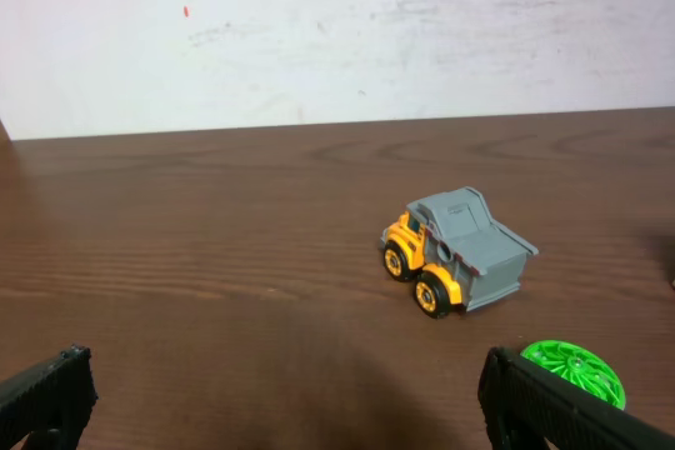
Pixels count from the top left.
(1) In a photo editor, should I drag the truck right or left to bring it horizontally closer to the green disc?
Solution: right
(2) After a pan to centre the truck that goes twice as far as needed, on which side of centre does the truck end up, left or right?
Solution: left
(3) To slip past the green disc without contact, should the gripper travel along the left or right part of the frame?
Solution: left
